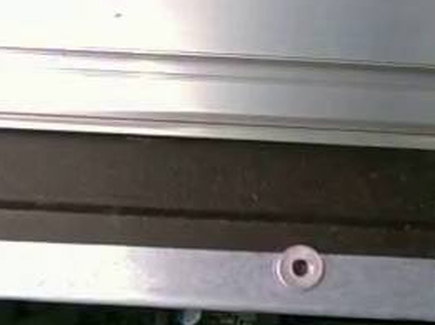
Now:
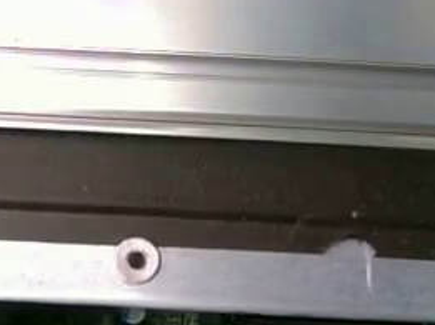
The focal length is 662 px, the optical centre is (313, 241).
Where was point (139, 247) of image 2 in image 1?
[302, 256]
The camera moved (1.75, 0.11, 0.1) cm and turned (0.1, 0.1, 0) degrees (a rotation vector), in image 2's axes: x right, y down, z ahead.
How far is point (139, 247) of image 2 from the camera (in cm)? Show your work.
In image 1: (302, 256)
Lens distortion: small
Without the rotation = (302, 256) rotated by (-0.1, -0.1, 0) degrees = (301, 257)
Parallax in x = 301 − 139 = 162 px
Pixels from centre = 301 − 313 = -12 px
Depth = (focal length × move right − pixels from centre × move ahead) / parallax = (662 × 1.75 − (-12) × 0.1) / 162 = (1158.5 − (-1.2)) / 162 = 1159.7 / 162 = 7.2 cm
